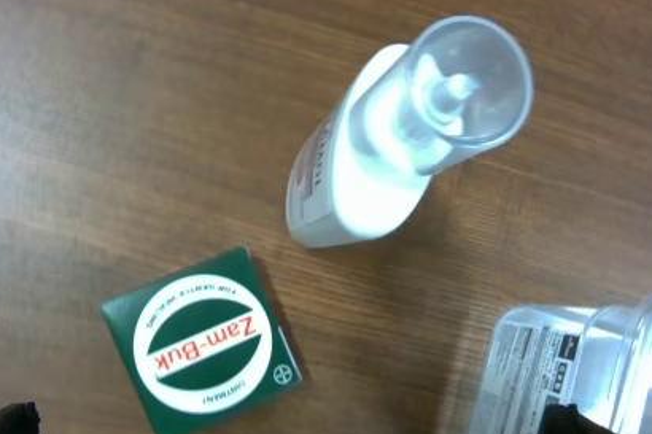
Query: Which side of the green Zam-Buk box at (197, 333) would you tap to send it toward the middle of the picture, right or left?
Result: left
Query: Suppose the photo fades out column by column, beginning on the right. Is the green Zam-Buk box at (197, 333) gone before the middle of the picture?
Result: no
